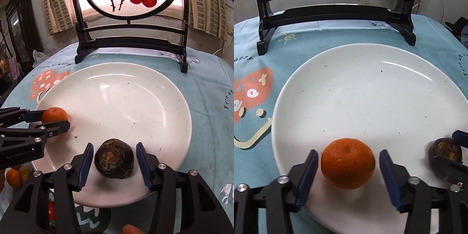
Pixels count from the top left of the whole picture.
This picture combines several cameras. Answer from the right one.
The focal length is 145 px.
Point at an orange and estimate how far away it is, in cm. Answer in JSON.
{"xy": [348, 163], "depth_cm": 9.9}
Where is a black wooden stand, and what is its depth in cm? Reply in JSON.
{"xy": [336, 15], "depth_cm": 27.4}
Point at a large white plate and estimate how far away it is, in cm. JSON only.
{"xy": [372, 79], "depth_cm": 20.4}
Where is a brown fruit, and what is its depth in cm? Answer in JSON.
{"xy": [445, 152], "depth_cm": 12.2}
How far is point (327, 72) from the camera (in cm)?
19.1
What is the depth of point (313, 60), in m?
0.177
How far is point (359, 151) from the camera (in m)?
0.107
